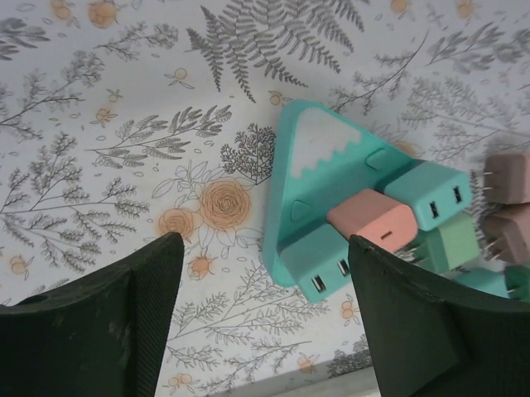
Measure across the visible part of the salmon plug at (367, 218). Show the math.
Real size ≈ 5.2 cm
Edge pixels: (338, 205), (413, 238)
Size in pixels = √((413 − 338)² + (238 − 205)²) = 82 px
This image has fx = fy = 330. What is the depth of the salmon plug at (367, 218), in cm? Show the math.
Distance = focal length × real size ÷ size in pixels = 330 × 5.2 ÷ 82 = 20.9 cm
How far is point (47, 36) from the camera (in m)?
0.225
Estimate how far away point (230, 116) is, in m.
0.251
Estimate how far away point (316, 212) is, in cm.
23.0
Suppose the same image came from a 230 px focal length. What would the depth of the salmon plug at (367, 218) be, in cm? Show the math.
Distance = focal length × real size ÷ size in pixels = 230 × 5.2 ÷ 82 = 14.6 cm
